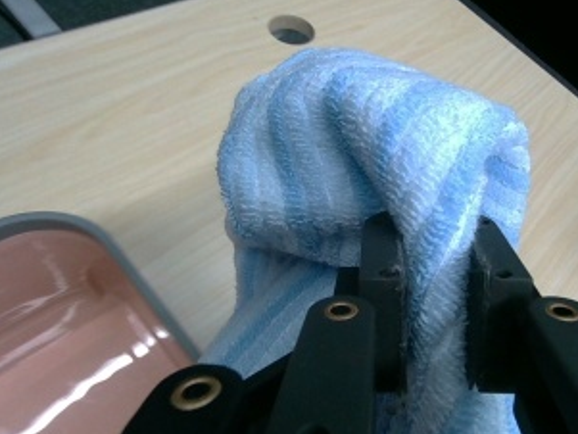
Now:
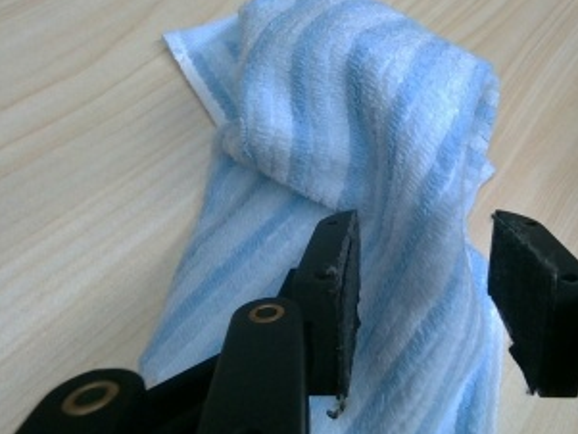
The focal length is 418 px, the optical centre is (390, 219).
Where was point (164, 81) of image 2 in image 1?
hidden
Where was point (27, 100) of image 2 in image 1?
hidden
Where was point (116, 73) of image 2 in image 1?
hidden
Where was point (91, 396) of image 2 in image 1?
on the gripper
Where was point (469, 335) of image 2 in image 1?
hidden
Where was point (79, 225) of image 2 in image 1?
hidden
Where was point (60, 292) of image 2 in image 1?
hidden
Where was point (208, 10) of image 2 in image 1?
hidden
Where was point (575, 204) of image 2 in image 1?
[575, 254]
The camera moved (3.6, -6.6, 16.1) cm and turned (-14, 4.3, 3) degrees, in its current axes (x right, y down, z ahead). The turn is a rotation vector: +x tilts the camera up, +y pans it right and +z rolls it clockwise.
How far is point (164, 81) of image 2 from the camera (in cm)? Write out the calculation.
In image 1: hidden, so can't triangulate
Depth by eye ≈ 19.3 cm
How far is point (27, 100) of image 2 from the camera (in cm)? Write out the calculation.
In image 1: hidden, so can't triangulate
Depth by eye ≈ 17.2 cm
